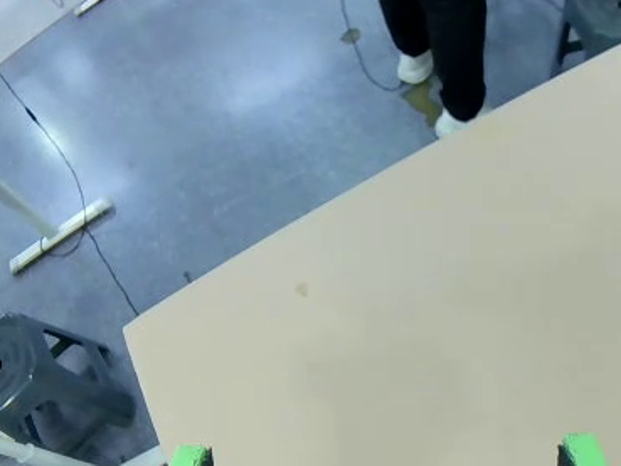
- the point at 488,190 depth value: 0.78 metres
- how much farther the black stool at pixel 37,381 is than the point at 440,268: 0.76 metres
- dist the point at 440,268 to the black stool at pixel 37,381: 1.23 metres
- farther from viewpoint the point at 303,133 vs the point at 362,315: the point at 303,133
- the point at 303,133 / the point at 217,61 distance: 0.63 metres
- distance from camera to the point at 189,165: 2.23 metres
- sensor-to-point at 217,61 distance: 2.50 metres
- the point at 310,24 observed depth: 2.43 metres
